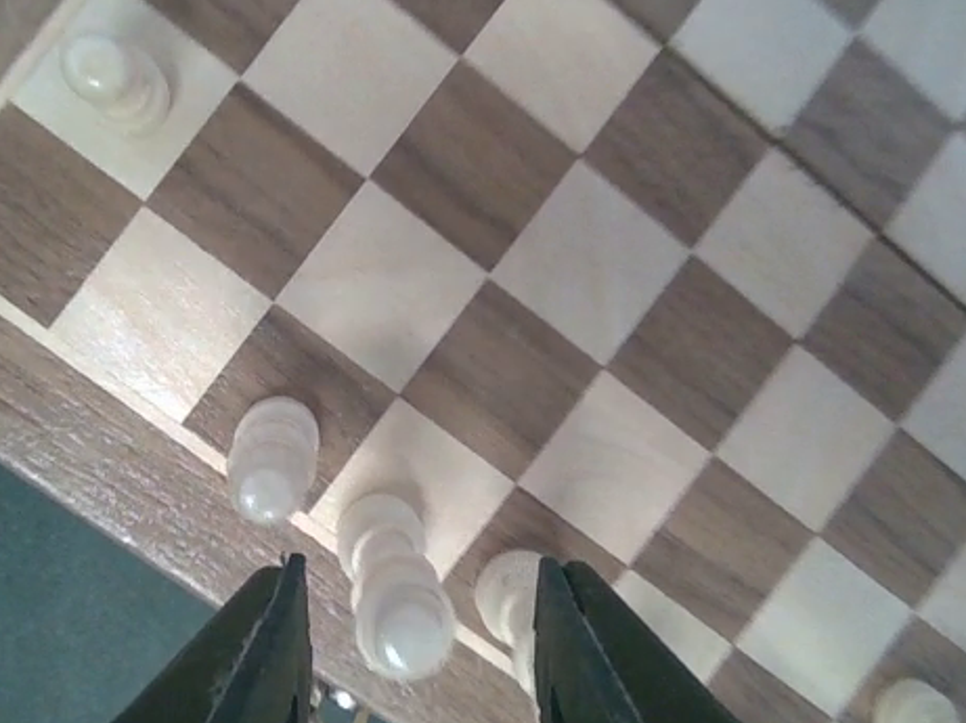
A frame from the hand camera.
Q1. Is the turned pale rook located at (401,606) still farther away than 1.3 in along the line the tool tip is pointing? Yes or no?
A1. no

